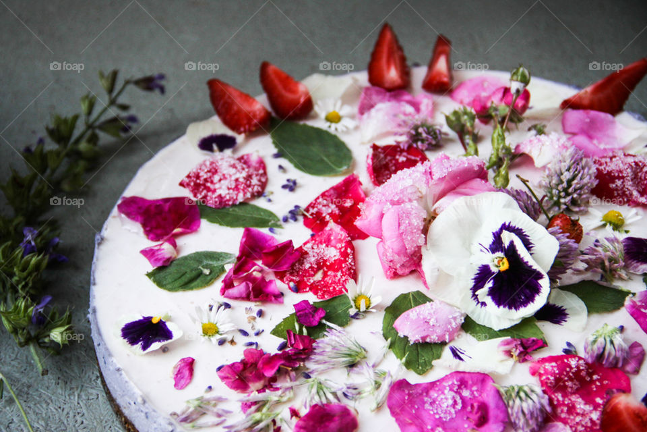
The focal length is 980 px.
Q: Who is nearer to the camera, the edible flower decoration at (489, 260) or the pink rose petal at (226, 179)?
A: the edible flower decoration
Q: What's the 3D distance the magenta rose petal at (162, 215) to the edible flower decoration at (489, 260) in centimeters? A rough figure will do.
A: approximately 14 cm
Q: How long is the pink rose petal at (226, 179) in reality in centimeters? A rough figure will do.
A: approximately 4 cm
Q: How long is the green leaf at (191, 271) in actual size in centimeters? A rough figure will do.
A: approximately 3 cm
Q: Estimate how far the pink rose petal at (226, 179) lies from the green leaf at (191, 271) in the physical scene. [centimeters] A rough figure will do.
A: approximately 5 cm
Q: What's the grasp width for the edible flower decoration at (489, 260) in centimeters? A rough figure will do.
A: approximately 5 cm
